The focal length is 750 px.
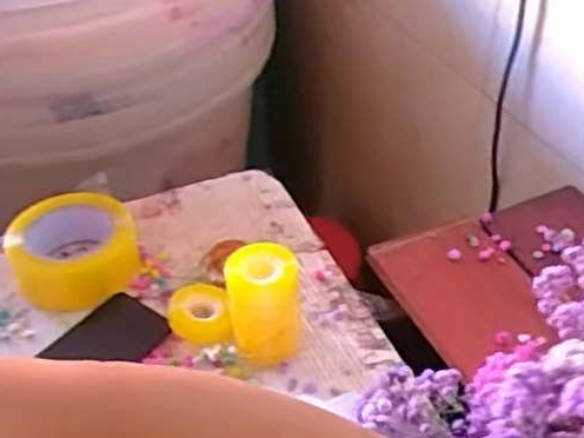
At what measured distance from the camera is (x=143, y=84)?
967 mm

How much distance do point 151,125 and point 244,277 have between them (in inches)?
17.44

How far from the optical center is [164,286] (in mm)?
731

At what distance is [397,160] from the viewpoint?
1594 millimetres

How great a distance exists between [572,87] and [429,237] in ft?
0.791

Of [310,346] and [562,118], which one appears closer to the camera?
[310,346]

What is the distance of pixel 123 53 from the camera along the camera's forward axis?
939 millimetres

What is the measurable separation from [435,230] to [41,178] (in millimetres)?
569

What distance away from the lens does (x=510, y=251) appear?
74.7 cm

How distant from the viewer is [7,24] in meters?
0.887

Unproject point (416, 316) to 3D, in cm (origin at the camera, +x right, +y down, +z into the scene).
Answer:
(12.1, 9.5, 72.9)

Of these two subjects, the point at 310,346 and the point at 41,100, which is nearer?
the point at 310,346

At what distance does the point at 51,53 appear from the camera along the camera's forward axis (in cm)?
91.7

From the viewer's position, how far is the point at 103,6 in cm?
91.2

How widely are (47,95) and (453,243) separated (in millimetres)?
540

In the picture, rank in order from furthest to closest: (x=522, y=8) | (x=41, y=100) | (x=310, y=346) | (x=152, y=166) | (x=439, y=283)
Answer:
1. (x=152, y=166)
2. (x=41, y=100)
3. (x=522, y=8)
4. (x=439, y=283)
5. (x=310, y=346)

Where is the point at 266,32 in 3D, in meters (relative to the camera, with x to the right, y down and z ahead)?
(-0.039, -0.289, 1.154)

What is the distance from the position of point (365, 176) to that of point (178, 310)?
1.059 m

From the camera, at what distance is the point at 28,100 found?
0.948m

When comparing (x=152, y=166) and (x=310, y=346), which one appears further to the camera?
(x=152, y=166)

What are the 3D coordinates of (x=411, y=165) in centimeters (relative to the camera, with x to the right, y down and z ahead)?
(25.2, -11.3, 157.2)

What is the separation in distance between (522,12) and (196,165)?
1.685 ft

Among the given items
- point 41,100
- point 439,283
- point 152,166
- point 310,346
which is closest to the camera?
point 310,346
